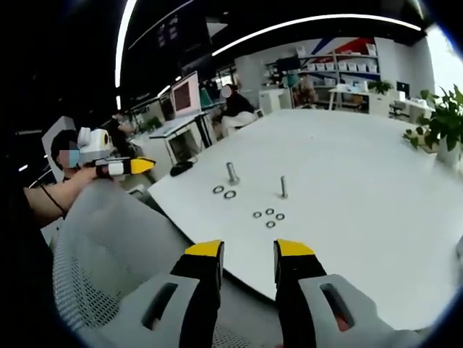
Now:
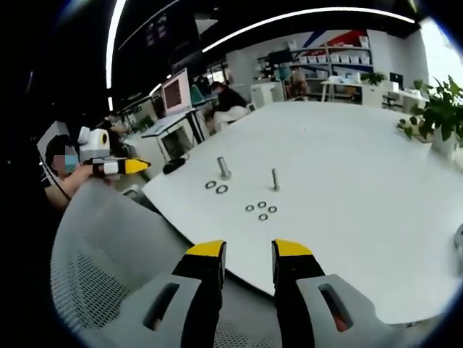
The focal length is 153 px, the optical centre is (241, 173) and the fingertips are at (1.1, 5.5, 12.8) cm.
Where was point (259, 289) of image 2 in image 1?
[261, 293]
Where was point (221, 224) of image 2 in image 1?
[227, 230]
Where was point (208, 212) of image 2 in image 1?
[215, 216]
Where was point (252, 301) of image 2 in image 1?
[253, 307]
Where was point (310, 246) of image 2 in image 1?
[313, 246]
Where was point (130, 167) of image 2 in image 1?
[136, 167]
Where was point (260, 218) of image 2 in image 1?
[267, 225]
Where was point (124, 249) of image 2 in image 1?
[128, 248]
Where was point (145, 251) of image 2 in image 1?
[150, 252]
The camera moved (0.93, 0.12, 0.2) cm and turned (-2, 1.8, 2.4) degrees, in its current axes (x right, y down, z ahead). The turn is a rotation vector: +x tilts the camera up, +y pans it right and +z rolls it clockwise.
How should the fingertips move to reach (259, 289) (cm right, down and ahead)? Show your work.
In image 1: (261, 293)
Lens distortion: too large to triangulate
Depth by eye ≈ 19.3 cm
Right of the camera ≈ 2.8 cm
Down from the camera ≈ 18.7 cm
From the fingertips = (right, down, depth) - fingertips = (2.8, 18.7, 19.3) - (1.1, 5.5, 12.8) = (1.7, 13.2, 6.5) cm
Between the fingers? no
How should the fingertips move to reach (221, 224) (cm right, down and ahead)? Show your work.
In image 1: (227, 230)
Lens distortion: small
Without the rotation = (227, 230) rotated by (2, -1.8, -2.4) degrees = (225, 225)
Shift in x = 225 - 221 = 4 px, too small to triangulate
Depth by eye ≈ 32.4 cm
Right of the camera ≈ -4.6 cm
Down from the camera ≈ 11.3 cm
From the fingertips = (right, down, depth) - fingertips = (-4.6, 11.3, 32.4) - (1.1, 5.5, 12.8) = (-5.7, 5.8, 19.6) cm
Between the fingers? no
